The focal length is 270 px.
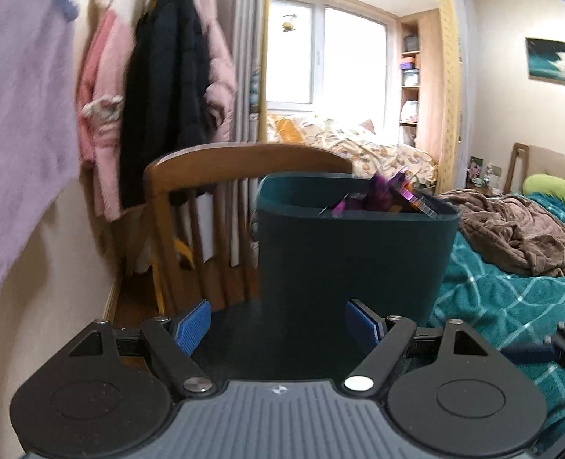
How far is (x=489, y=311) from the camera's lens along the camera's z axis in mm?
371

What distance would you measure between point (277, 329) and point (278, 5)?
2.546 meters

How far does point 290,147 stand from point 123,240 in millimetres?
1213

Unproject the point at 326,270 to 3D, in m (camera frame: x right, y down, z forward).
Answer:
(0.038, 0.035, 0.236)

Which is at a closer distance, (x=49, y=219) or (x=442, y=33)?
(x=49, y=219)

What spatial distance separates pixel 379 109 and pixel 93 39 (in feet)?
8.410

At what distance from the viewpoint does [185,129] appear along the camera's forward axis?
786 mm

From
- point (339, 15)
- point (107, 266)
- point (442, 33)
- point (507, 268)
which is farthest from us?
point (339, 15)

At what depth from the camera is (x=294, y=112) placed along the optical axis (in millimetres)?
2191

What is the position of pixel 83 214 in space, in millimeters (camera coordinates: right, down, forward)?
(-778, -66, 875)

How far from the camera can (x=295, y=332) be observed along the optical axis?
0.891 ft

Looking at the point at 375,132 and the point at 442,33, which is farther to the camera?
the point at 375,132

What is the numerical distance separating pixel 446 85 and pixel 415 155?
699 mm

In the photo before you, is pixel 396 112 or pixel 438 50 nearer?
pixel 438 50

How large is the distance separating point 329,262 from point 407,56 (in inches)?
114.40

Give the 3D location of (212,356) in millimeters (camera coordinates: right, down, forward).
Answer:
(-123, 223, 439)

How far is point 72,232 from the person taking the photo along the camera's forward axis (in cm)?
75.2

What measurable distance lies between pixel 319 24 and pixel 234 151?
2.301 metres

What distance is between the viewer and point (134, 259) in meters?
1.371

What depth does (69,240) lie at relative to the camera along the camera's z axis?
0.715 metres

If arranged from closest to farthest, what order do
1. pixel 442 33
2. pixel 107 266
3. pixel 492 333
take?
pixel 492 333 < pixel 107 266 < pixel 442 33

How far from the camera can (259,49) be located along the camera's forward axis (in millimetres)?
1168

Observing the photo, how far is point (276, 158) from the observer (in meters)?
0.568
